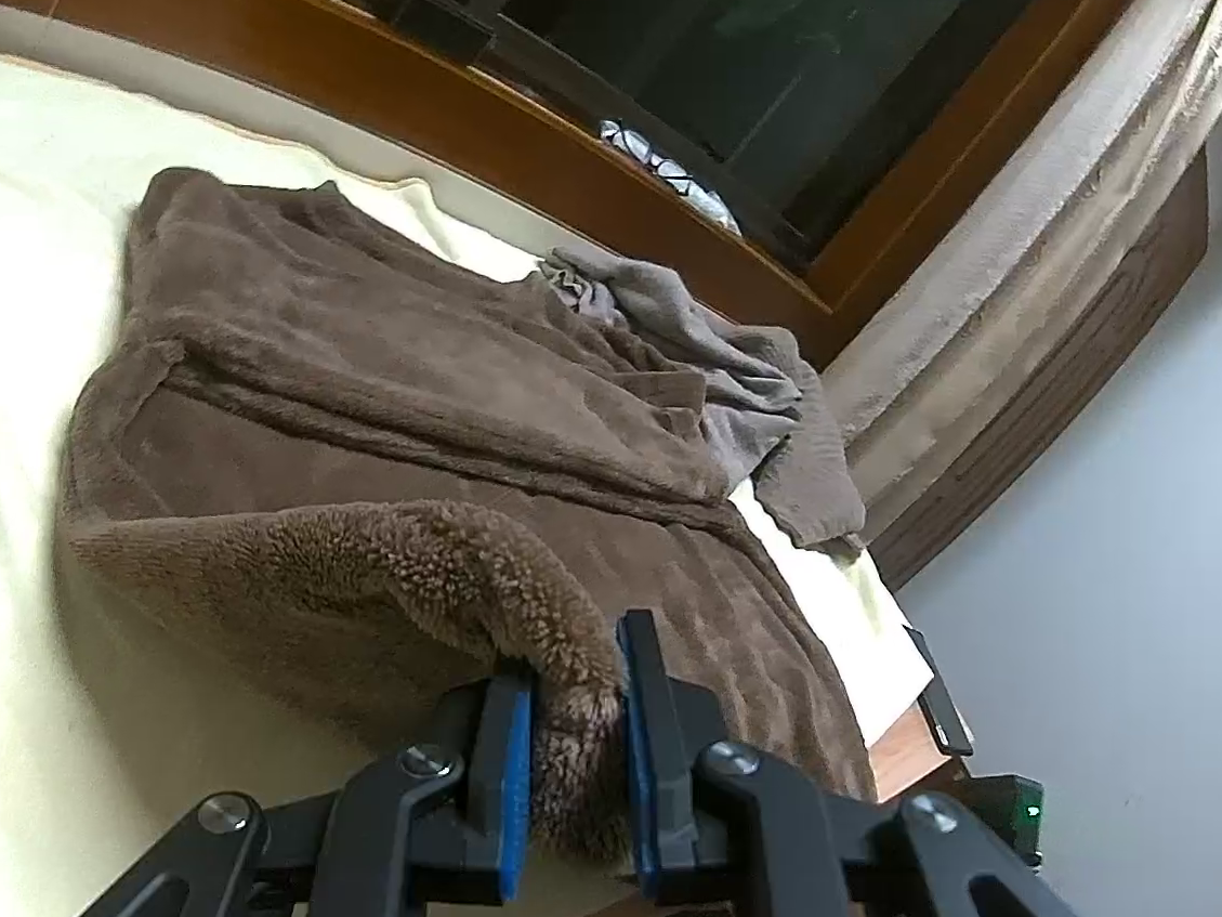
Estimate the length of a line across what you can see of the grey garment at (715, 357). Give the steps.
Physical span ~ 38.2 cm
Edge pixels: (621, 256), (863, 517)
Span in the image = sqrt((863 - 621)**2 + (517 - 256)**2) = 356 px
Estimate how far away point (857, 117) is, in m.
0.906
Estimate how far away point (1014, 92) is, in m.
0.804
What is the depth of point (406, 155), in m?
0.627
